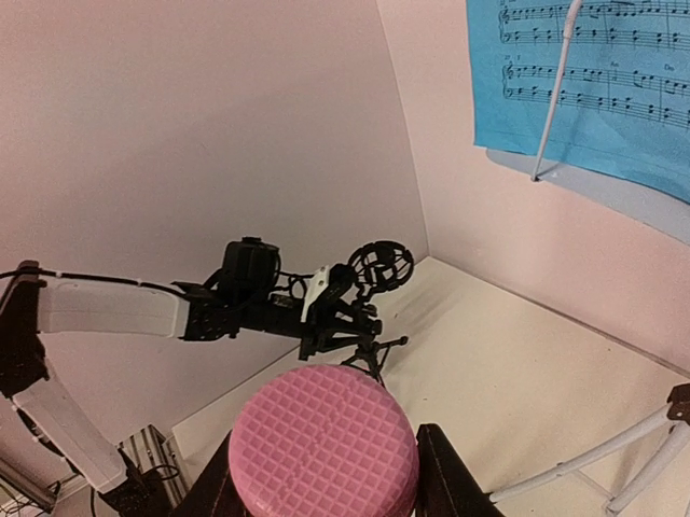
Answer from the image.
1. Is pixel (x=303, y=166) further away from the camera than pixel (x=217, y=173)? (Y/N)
Y
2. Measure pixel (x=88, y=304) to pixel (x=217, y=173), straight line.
29.8 centimeters
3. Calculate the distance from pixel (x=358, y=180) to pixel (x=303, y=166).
12.9 centimeters
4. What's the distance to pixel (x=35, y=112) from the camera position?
35.9 centimeters
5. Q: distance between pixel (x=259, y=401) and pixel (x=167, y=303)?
36.1 centimeters
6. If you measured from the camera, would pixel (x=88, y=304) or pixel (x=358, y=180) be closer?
Pixel (x=88, y=304)
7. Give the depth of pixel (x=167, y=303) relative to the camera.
39.3 centimeters
